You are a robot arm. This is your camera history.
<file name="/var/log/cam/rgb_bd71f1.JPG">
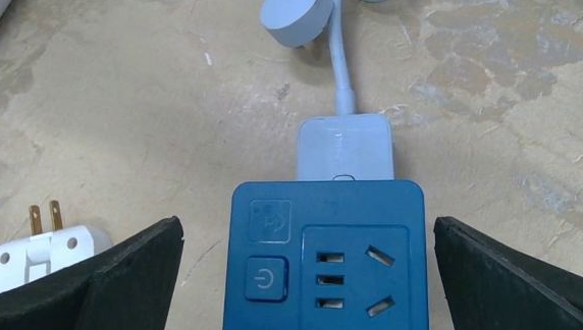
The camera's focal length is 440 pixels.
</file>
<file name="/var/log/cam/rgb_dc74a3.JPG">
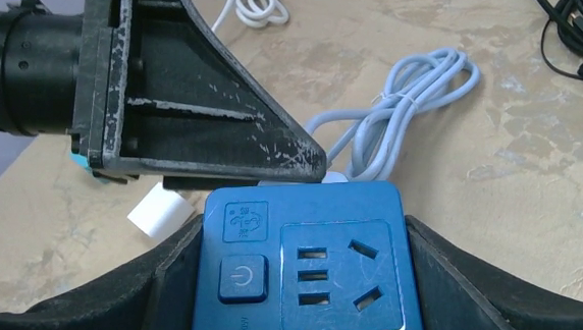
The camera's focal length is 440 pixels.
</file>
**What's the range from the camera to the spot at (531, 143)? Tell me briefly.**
The camera is 12.4 in from the spot at (531, 143).

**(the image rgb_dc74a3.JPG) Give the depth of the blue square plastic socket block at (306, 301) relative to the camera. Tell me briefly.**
Maybe 4.6 in.

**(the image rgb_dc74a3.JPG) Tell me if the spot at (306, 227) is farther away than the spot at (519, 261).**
Nope

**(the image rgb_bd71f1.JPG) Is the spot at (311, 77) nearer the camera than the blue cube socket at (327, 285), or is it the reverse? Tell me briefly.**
Should be the blue cube socket at (327, 285).

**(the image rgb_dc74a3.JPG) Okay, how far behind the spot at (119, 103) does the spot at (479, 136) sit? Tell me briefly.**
That's about 7.3 in.

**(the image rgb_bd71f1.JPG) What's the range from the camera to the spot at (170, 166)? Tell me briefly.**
I'd estimate 9.8 in.

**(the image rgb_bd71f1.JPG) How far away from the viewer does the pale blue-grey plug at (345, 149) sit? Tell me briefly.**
7.8 in.

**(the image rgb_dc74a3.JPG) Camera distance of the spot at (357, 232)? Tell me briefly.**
It's about 4.8 in away.

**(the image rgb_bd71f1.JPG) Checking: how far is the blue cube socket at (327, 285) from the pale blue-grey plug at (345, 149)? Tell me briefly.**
Looks like 3.3 in.

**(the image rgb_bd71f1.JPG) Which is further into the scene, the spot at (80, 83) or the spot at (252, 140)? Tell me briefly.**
The spot at (80, 83).

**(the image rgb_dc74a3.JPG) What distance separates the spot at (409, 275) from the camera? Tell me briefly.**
Depth: 4.5 in.

